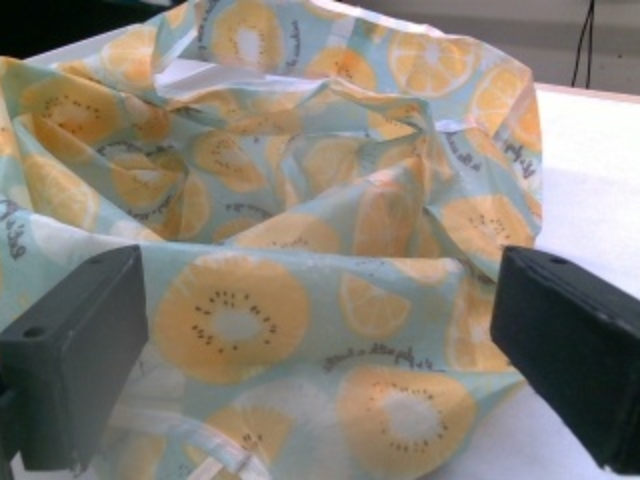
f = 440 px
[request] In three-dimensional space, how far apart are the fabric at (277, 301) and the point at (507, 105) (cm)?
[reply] 16.3
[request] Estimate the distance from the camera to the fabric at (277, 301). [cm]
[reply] 14.9
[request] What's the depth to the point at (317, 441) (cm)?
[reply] 15.6
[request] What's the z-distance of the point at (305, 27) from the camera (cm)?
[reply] 23.9
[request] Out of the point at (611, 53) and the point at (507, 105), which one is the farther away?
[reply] point at (611, 53)
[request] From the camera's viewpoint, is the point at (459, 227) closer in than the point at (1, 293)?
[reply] no
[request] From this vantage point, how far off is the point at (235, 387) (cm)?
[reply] 15.5
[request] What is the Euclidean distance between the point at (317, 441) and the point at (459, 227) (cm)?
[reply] 11.5
